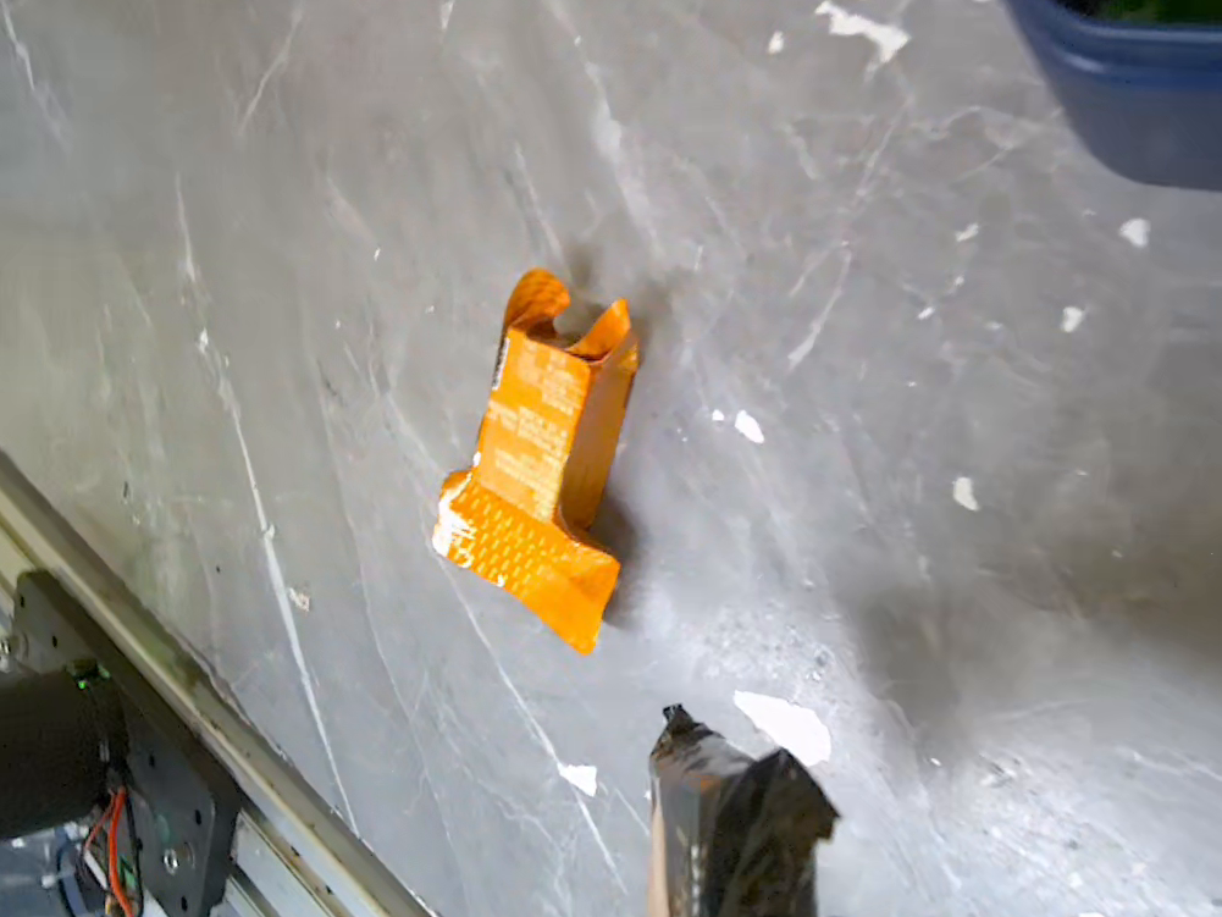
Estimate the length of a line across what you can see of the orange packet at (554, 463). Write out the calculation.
True size ~ 7.8 cm
Edges: (509, 593), (610, 306)
Size in the image = sqrt((610 - 509)**2 + (593 - 306)**2) = 304 px
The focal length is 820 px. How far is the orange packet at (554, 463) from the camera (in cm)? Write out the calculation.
Distance = focal length * true size / size in the image = 820 * 7.8 / 304 = 21.0 cm
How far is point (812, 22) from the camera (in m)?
0.19
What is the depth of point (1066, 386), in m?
0.16
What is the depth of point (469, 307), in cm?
24.8
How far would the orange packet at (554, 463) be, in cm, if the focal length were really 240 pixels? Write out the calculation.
Distance = focal length * true size / size in the image = 240 * 7.8 / 304 = 6.2 cm
